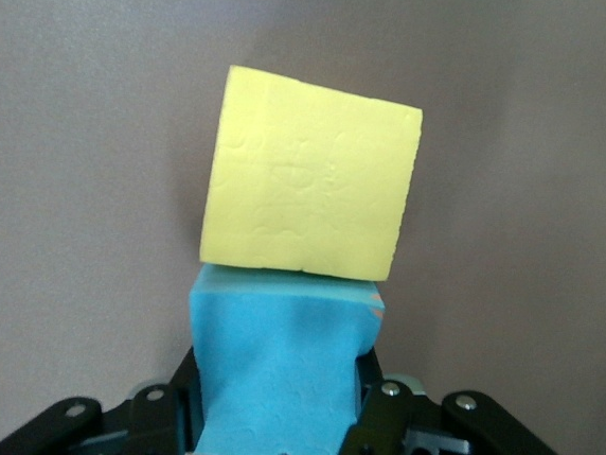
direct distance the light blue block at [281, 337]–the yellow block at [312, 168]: 5.3 centimetres.
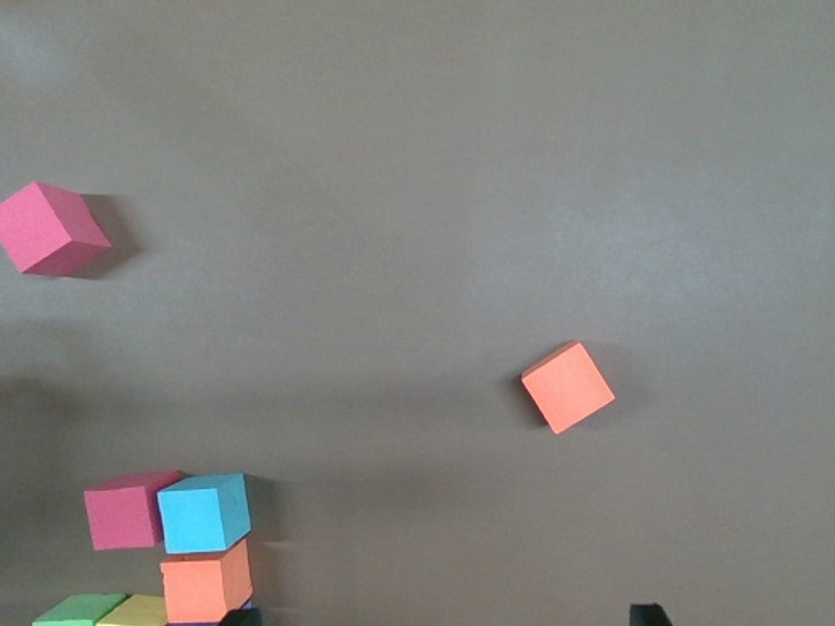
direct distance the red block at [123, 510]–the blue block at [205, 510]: 7.7 centimetres.
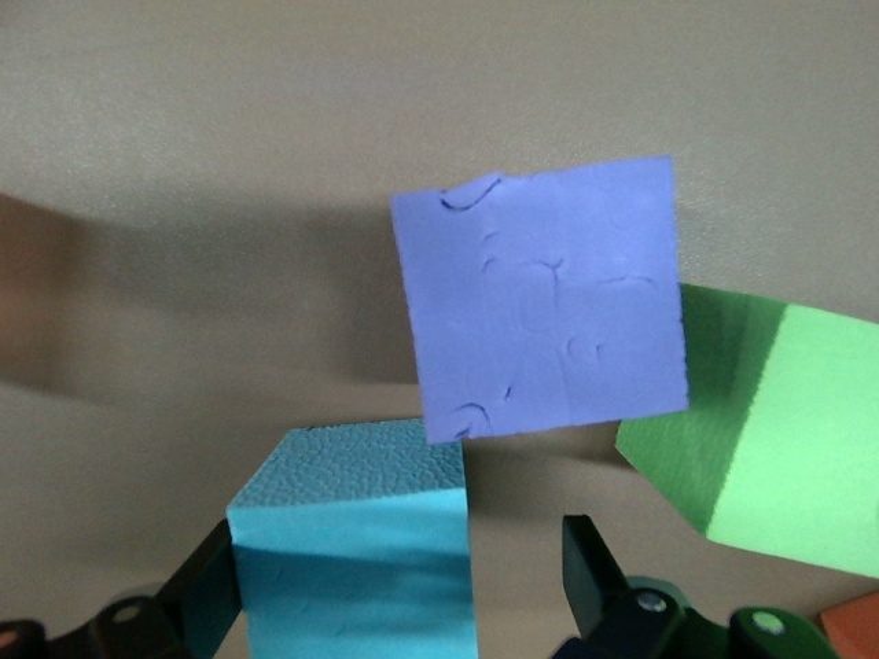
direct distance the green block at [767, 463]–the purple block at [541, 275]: 7.0 centimetres.
